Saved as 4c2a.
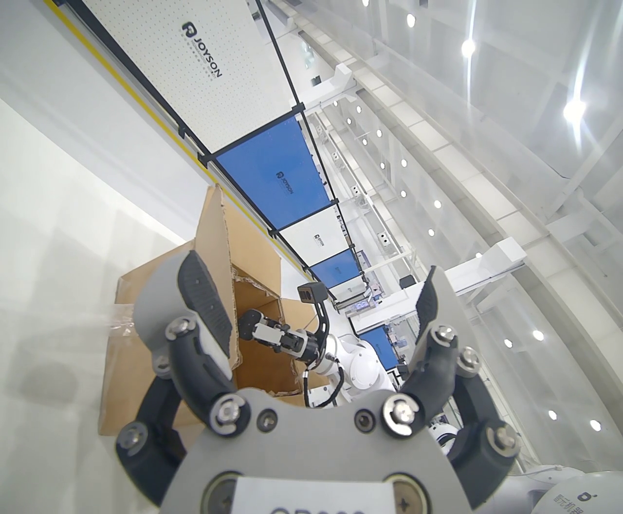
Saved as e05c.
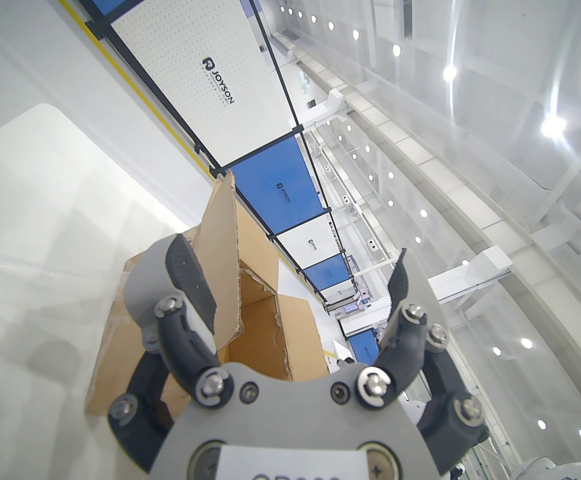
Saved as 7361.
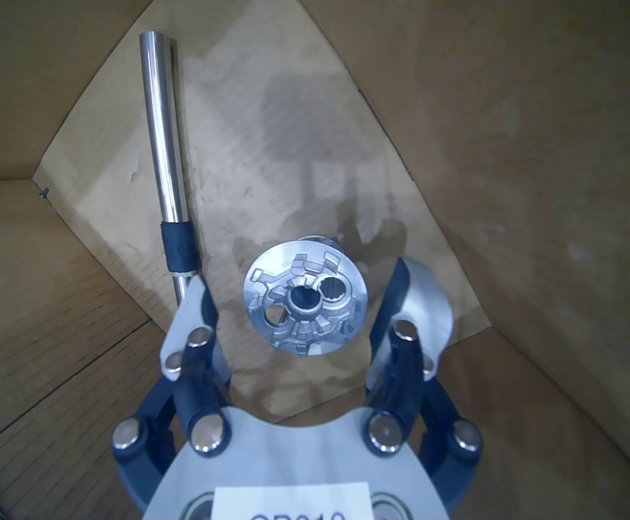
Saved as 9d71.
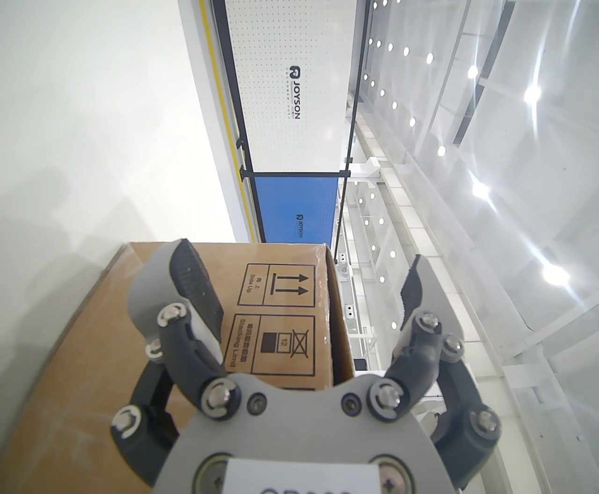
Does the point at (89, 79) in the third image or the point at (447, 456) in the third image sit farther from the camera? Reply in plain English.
It would be the point at (89, 79) in the third image.

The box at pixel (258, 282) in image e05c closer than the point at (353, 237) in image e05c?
yep

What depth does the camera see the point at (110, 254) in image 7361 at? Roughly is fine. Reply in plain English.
Approximately 0.2 m.

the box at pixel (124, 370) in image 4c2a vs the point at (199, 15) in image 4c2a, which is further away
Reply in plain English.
Looks like the point at (199, 15) in image 4c2a.

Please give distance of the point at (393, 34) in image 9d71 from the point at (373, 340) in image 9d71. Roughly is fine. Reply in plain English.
15.6 m

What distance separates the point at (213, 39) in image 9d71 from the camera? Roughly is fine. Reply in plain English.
Around 1.6 m.

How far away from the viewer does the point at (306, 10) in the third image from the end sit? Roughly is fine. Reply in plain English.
Roughly 10.9 m.

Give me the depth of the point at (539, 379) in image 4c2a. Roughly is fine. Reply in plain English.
Around 6.7 m.

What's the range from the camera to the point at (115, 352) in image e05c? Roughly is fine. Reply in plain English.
Maybe 0.3 m.

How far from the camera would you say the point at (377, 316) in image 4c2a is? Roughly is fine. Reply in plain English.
Around 7.4 m.

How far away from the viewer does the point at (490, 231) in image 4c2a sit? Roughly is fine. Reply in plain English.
Looks like 7.1 m.

